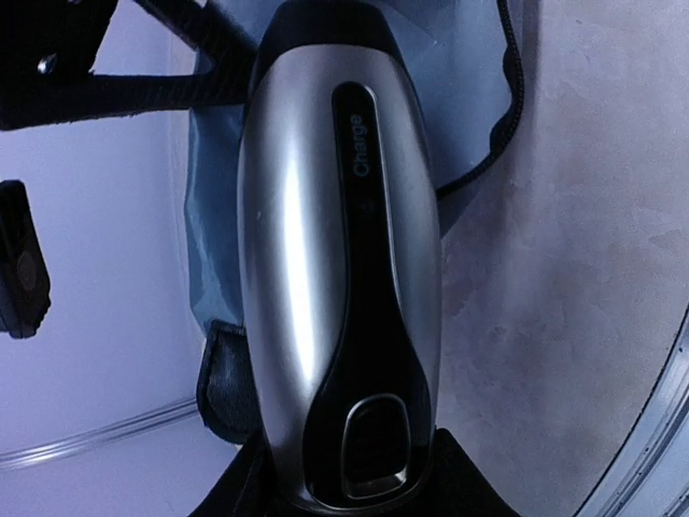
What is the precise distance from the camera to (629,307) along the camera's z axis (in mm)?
120

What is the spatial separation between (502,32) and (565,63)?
0.030 metres

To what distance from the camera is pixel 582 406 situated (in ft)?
0.461

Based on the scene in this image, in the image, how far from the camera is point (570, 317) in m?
0.142

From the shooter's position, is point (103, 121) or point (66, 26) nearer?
point (66, 26)

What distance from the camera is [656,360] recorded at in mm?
112

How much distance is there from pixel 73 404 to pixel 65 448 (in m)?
0.127

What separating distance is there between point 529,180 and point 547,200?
1.2cm

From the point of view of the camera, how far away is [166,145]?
63.3 cm

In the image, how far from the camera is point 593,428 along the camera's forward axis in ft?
0.448

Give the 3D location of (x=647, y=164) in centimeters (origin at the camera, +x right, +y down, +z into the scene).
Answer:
(10.9, -3.4, 10.5)

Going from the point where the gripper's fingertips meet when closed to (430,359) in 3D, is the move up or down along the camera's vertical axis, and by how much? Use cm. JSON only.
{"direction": "up", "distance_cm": 3.3}

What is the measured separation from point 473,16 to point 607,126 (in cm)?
7.4

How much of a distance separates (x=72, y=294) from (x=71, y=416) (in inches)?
11.60

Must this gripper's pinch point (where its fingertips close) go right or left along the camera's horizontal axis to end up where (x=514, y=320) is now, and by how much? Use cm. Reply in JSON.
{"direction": "right", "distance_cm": 7.8}

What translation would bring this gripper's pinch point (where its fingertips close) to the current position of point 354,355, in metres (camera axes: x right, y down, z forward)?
(0.000, -0.035, -0.034)

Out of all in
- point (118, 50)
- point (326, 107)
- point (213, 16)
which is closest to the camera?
point (326, 107)

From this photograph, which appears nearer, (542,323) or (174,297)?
(542,323)

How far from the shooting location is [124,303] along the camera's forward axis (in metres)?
0.668

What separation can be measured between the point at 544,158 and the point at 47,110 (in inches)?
6.83

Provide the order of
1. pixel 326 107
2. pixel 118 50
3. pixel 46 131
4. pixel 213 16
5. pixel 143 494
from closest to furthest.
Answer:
pixel 326 107, pixel 213 16, pixel 46 131, pixel 118 50, pixel 143 494

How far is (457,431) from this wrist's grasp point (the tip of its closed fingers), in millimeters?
140

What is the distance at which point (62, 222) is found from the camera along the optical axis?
1.801ft

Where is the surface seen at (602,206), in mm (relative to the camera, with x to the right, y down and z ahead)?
(99, -20, 123)

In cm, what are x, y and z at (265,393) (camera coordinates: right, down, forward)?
(-1.5, 2.4, 6.5)

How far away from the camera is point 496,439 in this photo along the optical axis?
183 millimetres
